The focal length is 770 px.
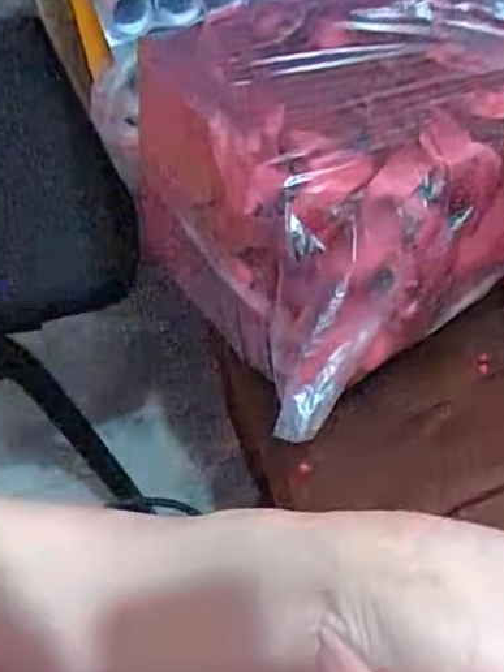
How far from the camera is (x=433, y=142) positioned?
1.325 ft

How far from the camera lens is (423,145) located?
402 mm

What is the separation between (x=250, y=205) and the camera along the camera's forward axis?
41.2cm

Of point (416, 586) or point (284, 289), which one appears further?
point (284, 289)

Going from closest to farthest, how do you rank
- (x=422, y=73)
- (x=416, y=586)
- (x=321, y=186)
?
(x=416, y=586) < (x=321, y=186) < (x=422, y=73)

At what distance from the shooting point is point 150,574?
25.3 cm

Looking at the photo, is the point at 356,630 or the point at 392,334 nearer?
the point at 356,630

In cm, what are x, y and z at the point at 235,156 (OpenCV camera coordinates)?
(-0.8, -9.6, 42.2)

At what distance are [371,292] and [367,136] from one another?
0.268 ft

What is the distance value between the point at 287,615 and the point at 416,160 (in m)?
0.26

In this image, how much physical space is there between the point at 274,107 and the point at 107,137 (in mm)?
183

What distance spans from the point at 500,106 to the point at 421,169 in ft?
0.25

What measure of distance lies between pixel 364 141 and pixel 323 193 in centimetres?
3.8

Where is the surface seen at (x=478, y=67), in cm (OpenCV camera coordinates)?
(13.1, -15.4, 44.5)

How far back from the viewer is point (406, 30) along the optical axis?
464 mm

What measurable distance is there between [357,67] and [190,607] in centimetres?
32.7

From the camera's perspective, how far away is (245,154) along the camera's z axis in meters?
0.42

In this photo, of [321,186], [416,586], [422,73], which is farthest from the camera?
[422,73]

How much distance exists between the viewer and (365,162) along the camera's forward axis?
399 millimetres

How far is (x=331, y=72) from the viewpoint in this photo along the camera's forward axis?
1.445 ft

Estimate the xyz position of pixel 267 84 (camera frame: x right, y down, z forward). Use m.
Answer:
(0.010, -0.144, 0.451)

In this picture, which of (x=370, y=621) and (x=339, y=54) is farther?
(x=339, y=54)

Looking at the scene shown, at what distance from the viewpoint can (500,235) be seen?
44.5cm
